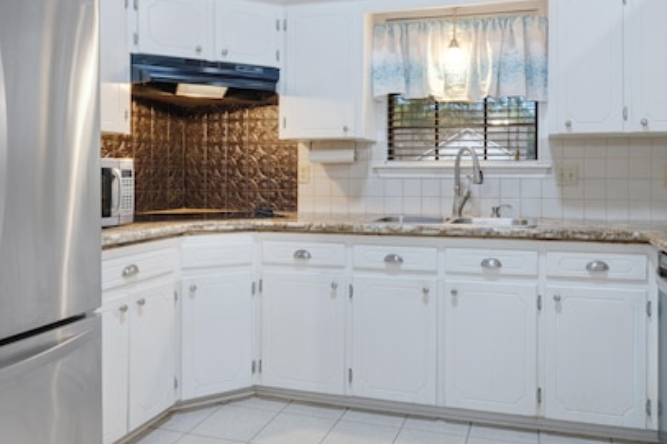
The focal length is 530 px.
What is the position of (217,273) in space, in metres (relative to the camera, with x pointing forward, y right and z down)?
(2.73, -0.56, 0.25)

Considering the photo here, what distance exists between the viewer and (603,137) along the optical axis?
271cm

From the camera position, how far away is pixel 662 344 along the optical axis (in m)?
2.07

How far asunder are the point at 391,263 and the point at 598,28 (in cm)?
156

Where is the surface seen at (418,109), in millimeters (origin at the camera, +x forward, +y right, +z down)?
(3233, 534, -708)

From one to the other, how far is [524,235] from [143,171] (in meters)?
2.21

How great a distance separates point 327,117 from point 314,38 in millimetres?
462

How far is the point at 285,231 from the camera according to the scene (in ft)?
8.94

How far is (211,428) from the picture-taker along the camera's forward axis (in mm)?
2585

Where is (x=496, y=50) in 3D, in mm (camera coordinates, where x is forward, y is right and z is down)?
(2882, 938, -985)

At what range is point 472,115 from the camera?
3.13 metres

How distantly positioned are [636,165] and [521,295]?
3.58 ft

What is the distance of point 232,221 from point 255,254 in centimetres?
21

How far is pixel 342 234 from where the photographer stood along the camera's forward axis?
2.63 meters

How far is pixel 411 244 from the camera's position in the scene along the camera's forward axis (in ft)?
8.25

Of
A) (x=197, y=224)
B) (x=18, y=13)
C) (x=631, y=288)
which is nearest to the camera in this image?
(x=18, y=13)

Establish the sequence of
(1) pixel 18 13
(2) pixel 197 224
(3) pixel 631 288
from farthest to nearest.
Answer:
(2) pixel 197 224 > (3) pixel 631 288 > (1) pixel 18 13

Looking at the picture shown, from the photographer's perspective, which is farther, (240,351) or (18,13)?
(240,351)

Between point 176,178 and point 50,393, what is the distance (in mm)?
1970

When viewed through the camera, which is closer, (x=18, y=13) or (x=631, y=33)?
(x=18, y=13)

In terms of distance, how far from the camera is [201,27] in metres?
2.90

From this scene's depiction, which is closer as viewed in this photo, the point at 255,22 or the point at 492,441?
the point at 492,441

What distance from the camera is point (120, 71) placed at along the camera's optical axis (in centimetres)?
276
